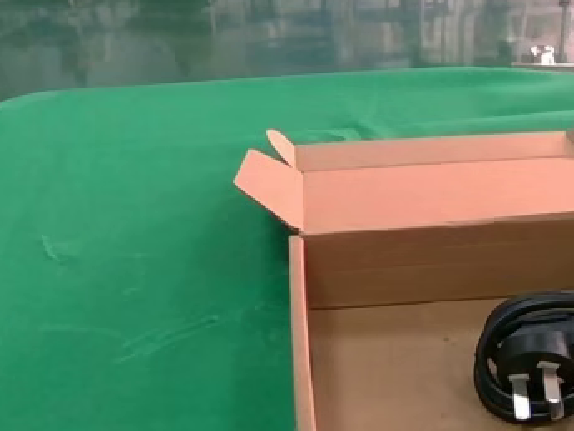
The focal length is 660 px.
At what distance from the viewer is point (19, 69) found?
303.8 centimetres

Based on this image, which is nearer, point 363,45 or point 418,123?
point 418,123

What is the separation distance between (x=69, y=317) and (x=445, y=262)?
0.758 feet

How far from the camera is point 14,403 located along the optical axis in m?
0.345

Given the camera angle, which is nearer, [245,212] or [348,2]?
[245,212]

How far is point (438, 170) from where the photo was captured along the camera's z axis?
47.5 cm

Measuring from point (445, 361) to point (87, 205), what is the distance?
33.1 centimetres

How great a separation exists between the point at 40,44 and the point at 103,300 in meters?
3.249

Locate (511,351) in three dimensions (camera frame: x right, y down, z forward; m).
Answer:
(0.102, 0.062, 0.292)

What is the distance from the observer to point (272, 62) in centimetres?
283.6

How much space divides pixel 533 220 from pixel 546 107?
31.5cm

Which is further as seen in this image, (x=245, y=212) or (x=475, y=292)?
(x=245, y=212)

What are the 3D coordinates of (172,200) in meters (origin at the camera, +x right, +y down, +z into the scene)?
(-0.094, -0.013, 0.546)

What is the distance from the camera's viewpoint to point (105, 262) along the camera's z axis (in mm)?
470

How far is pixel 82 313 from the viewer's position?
16.35 inches

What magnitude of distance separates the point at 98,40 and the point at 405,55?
1.559 m

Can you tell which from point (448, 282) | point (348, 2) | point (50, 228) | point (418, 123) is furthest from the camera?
point (348, 2)

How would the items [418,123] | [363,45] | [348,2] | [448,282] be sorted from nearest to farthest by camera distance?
[448,282]
[418,123]
[363,45]
[348,2]

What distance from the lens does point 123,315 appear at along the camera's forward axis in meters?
0.410

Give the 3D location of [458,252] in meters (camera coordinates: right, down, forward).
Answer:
(0.099, 0.021, 0.371)

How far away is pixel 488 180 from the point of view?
445mm

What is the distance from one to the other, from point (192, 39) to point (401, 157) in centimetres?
286.1

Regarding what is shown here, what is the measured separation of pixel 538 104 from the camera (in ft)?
2.090
